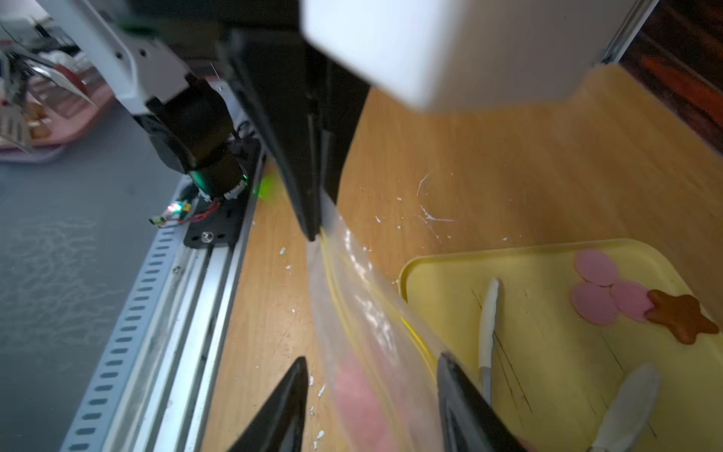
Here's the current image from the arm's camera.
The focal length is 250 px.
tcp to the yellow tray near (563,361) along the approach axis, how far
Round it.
~0.11 meters
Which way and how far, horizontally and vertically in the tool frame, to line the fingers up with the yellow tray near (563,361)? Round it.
0.19 meters to the right; 0.14 meters down
